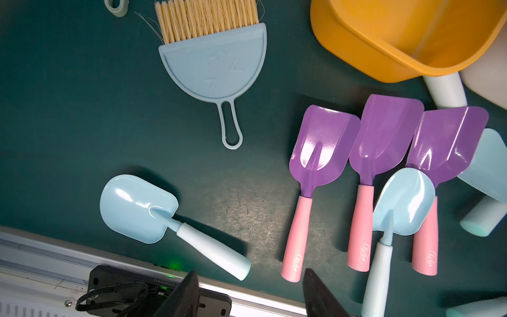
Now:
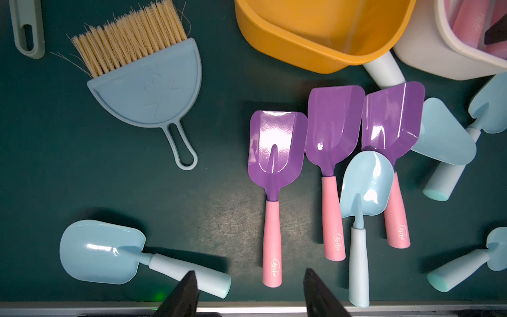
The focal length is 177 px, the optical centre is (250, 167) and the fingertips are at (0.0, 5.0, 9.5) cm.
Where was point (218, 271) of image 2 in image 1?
[240, 254]
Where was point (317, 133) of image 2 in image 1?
[365, 140]
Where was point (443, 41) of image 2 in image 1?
out of view
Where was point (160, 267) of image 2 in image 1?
[187, 237]
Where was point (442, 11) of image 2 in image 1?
out of view
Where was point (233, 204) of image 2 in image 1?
[266, 192]
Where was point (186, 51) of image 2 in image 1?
[255, 35]
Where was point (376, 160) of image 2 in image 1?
[420, 179]
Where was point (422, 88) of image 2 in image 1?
[485, 115]
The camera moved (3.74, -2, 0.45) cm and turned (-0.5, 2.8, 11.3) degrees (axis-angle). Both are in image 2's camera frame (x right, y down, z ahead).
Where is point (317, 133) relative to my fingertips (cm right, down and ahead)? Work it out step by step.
Same point in image 1: (365, 140)
Lens distortion: small
Without the rotation = (365, 140) rotated by (0.5, -2.8, -11.3) degrees = (346, 119)
Shift in x = 346 - 317 = 29 px
Pixels from centre = 346 - 250 = 96 px
Depth = (focal length * move right - pixels from centre * move ahead) / shift = (177 * 3.74 - 96 * 0.45) / 29 = (661.98 - 43.2) / 29 = 618.78 / 29 = 21.3 cm
Right of the camera ~ 8.0 cm
Down from the camera ~ -3.9 cm
Offset = (right, down, depth) - fingertips = (8.0, -3.9, 21.3) - (0.0, 5.0, 9.5) = (8.0, -8.9, 11.8) cm
Between the fingers? no
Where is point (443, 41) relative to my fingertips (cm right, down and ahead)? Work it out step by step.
Same point in image 1: out of view, so can't triangulate
Depth ~ 16.4 cm
Right of the camera ~ 17.8 cm
Down from the camera ~ -11.0 cm
Offset = (right, down, depth) - fingertips = (17.8, -11.0, 16.4) - (0.0, 5.0, 9.5) = (17.8, -16.0, 6.9) cm
Between the fingers? no
